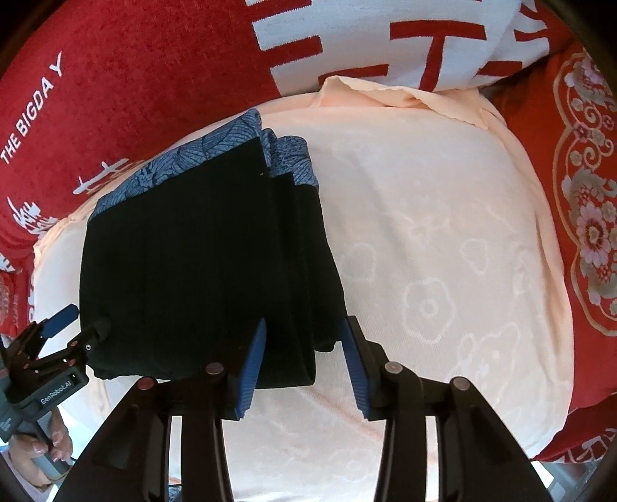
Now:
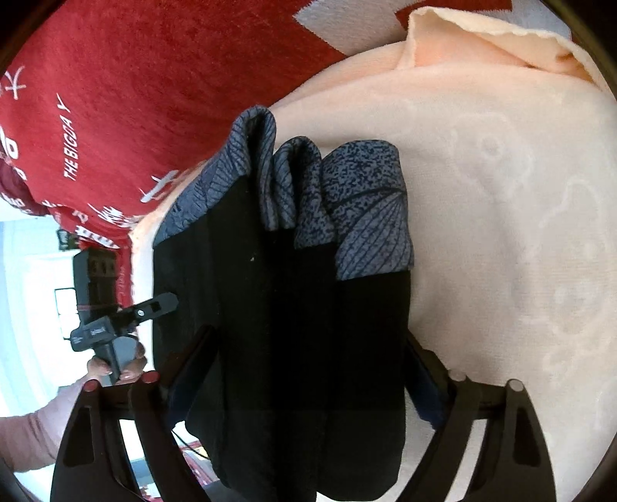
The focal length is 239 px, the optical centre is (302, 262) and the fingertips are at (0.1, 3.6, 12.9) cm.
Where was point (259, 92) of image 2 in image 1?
[225, 106]
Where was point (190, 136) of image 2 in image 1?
[158, 128]
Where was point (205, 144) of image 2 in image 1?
[164, 138]
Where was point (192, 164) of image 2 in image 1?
[142, 157]
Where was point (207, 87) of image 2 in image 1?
[194, 90]
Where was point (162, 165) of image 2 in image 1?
[119, 149]
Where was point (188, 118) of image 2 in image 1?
[165, 111]
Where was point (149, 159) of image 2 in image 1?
[110, 140]
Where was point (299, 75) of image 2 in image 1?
[251, 102]
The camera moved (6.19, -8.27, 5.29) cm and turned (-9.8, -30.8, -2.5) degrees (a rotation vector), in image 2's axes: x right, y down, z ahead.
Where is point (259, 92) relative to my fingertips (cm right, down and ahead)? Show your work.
Same point in image 1: (225, 106)
Lens distortion: too large to triangulate
Estimated depth ≈ 13.3 cm
Right of the camera ≈ -3.0 cm
Down from the camera ≈ -11.8 cm
Offset = (right, down, depth) - fingertips = (-3.0, -11.8, 13.3) - (0.1, 3.6, 12.9) = (-3.1, -15.4, 0.4) cm
Between the fingers? no
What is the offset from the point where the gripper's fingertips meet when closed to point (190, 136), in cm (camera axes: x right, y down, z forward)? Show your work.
Same point in image 1: (158, 128)
Lens distortion: too large to triangulate
Estimated depth ≈ 17.5 cm
Right of the camera ≈ -10.0 cm
Down from the camera ≈ -11.3 cm
Offset = (right, down, depth) - fingertips = (-10.0, -11.3, 17.5) - (0.1, 3.6, 12.9) = (-10.1, -14.9, 4.6) cm
Between the fingers? no
